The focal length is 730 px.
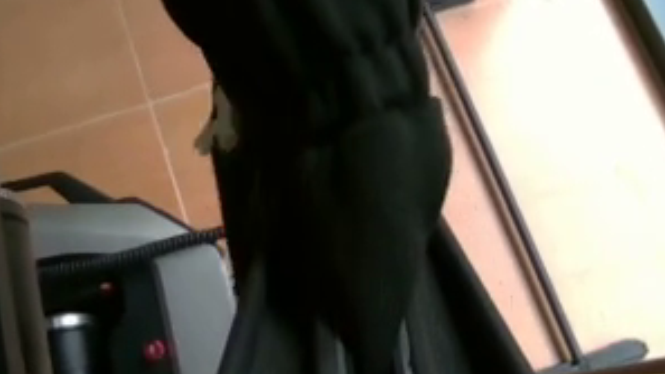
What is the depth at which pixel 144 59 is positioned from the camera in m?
1.366

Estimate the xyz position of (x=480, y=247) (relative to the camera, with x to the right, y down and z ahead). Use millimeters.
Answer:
(258, 108, 1286)

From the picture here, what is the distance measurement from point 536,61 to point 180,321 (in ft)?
2.689

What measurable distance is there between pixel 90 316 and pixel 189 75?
20.85 inches

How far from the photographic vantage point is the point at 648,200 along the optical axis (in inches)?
51.50

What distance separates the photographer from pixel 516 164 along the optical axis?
1321mm

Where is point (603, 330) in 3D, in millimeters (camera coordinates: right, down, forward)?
(460, 246, 1246)

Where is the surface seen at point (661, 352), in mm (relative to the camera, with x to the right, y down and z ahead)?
(557, 283, 1240)

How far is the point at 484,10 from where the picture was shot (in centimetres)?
140.2

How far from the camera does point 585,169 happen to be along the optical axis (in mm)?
1321

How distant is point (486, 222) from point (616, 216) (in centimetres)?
23.0

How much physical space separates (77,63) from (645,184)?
3.522 feet

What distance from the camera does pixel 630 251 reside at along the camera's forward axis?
1282mm

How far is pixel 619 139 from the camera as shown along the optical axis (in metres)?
1.337

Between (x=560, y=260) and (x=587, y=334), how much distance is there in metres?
0.133

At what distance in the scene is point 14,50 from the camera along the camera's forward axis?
1.363 m

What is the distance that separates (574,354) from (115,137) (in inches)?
35.39

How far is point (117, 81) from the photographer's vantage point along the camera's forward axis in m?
1.352
